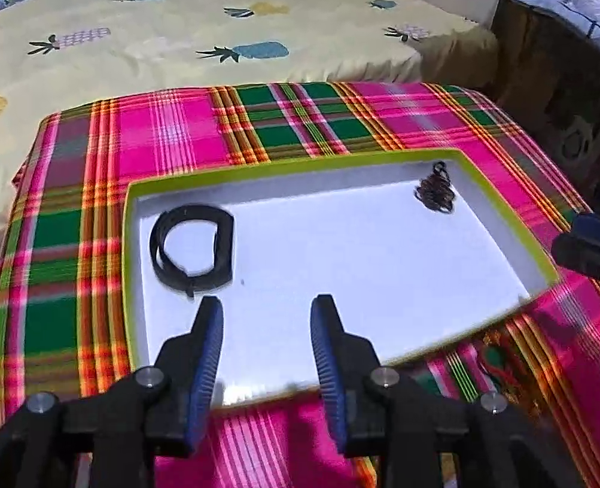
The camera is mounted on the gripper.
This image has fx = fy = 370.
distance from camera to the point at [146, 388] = 2.9 in.
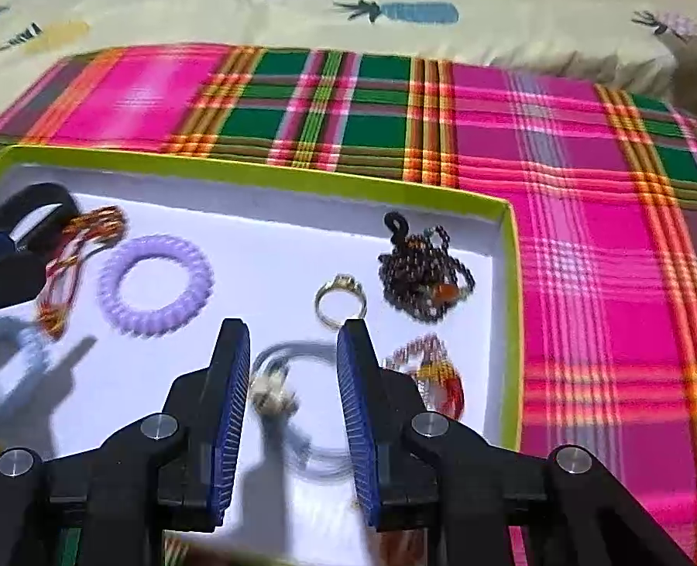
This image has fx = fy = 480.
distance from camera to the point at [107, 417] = 6.5 in.
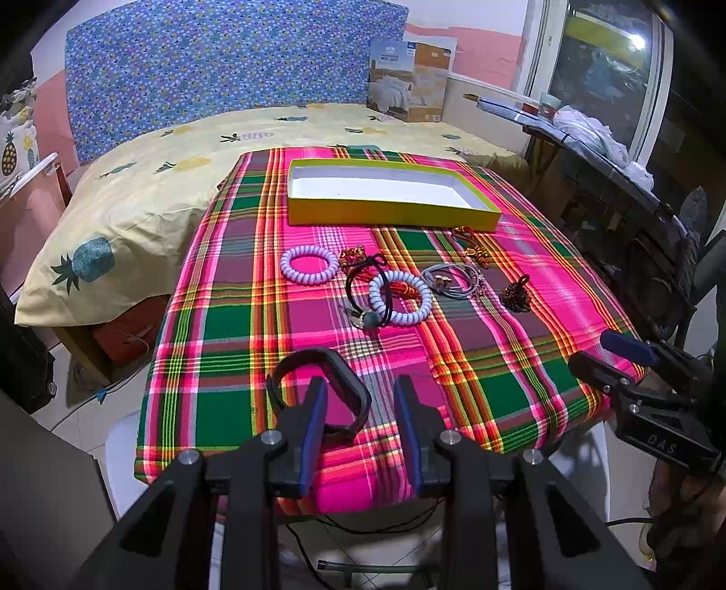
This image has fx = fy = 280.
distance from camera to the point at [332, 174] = 15.5 in.
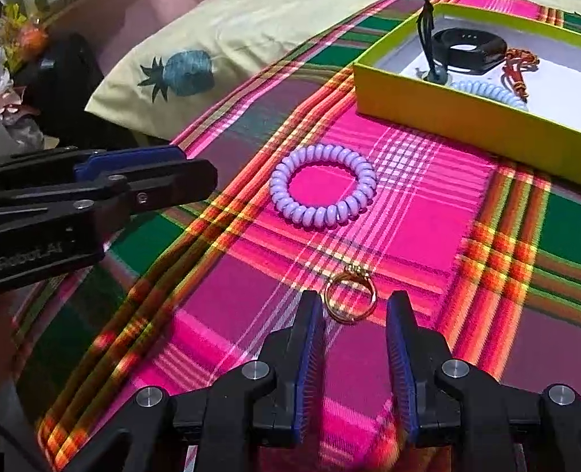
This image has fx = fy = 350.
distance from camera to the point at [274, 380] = 3.1 in.
